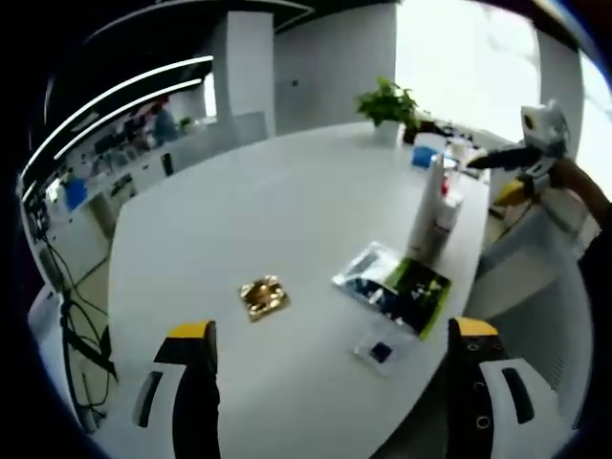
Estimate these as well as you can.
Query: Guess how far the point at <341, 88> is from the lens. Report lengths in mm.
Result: 2206
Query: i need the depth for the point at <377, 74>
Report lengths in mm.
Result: 1839
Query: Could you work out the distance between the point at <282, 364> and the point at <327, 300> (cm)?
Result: 10.9
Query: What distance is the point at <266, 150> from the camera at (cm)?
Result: 88.0
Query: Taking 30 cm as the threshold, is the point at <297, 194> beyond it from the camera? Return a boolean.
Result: True
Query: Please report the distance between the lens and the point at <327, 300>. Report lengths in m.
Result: 0.273
